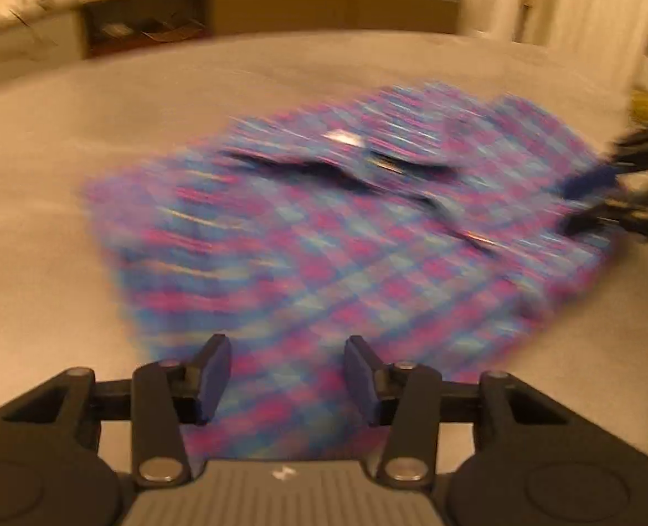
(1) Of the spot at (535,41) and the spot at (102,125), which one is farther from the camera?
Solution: the spot at (535,41)
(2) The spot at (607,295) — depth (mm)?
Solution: 247 mm
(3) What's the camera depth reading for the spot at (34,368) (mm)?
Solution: 177 mm
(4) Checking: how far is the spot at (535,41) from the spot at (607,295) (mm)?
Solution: 2194 mm
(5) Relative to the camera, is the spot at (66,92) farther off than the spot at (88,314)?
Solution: yep
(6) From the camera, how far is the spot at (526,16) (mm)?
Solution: 1760 mm
